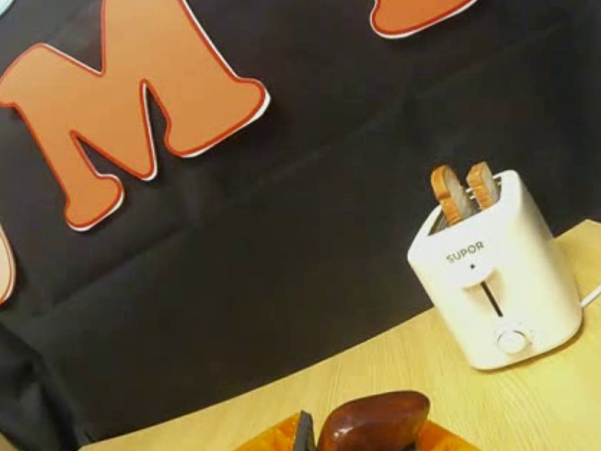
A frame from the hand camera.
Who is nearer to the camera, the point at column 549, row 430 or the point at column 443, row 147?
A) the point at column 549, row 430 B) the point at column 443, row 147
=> A
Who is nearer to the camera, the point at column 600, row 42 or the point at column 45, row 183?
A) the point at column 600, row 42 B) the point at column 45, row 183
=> A
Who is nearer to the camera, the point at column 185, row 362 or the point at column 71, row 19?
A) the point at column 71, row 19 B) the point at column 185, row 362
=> A
